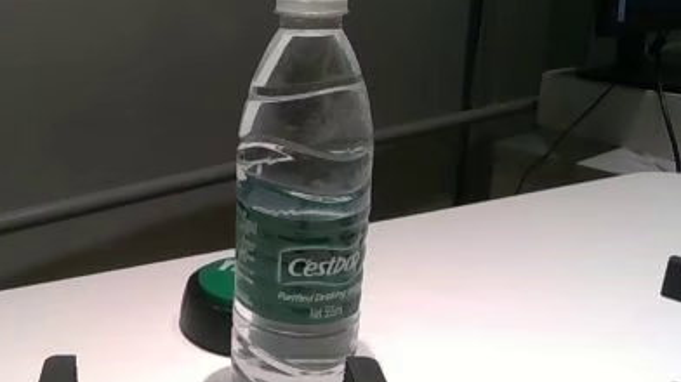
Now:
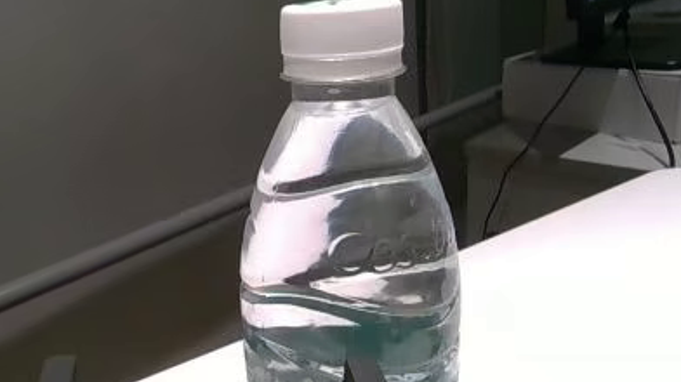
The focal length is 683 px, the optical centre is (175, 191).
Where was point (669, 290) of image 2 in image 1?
[603, 252]
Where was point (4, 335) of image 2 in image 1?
[58, 254]
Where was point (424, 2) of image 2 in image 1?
[480, 13]
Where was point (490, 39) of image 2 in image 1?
[540, 53]
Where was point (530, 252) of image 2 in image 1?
[503, 216]
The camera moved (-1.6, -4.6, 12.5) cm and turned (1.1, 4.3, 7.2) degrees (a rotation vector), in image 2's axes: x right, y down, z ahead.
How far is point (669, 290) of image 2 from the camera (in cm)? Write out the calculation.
Match in image 1: (603, 252)
Lens distortion: too large to triangulate
Depth ≈ 43.5 cm
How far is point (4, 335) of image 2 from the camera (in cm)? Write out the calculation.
Match in image 1: (58, 254)
Lens distortion: small
Corrected for the turn = (58, 254) rotated by (-1.1, -4.3, -7.2) degrees = (14, 286)
Disparity in y = 286 - 335 = -49 px
Pixels from centre = 286 - 191 = 95 px
Depth = (focal length * move down - pixels from centre * move ahead) / disparity = (683 * (-4.6) - 95 * 12.5) / (-49) = (-3141.8 - 1187.5) / (-49) = -4329.3 / (-49) = 88.4 cm
